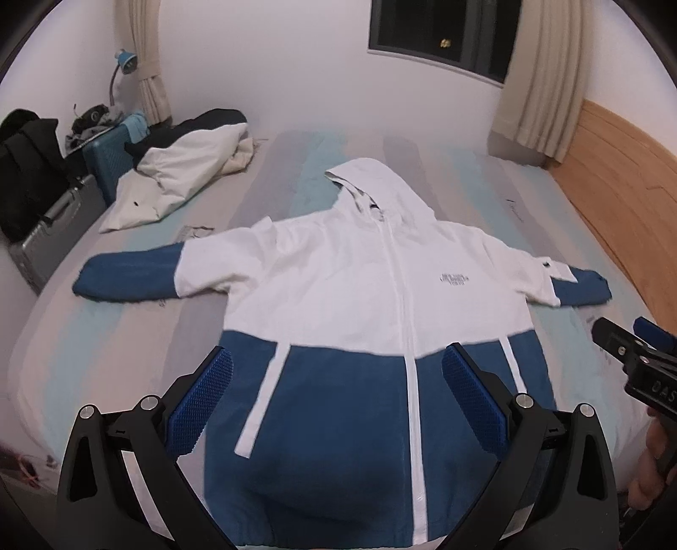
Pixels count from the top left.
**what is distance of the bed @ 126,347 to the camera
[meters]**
0.335 m

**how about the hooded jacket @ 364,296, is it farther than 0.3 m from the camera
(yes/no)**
Yes

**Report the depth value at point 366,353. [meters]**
0.371 m

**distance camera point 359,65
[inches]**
32.4 in

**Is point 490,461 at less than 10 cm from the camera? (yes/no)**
No

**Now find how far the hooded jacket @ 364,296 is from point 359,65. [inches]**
39.6 in

